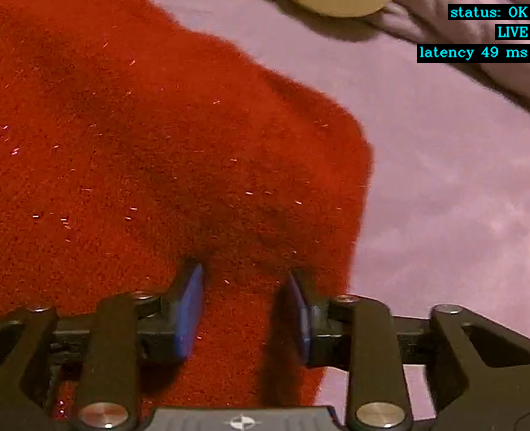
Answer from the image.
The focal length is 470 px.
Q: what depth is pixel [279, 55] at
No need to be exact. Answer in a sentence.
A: I'd say 37cm.
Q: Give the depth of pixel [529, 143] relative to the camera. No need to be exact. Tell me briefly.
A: Depth: 41cm.
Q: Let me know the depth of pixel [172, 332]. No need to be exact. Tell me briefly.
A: About 9cm from the camera.
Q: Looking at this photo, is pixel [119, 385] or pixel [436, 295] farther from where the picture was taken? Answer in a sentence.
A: That's pixel [436, 295].
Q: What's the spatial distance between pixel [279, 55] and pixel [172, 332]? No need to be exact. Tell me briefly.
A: Straight line: 32cm.
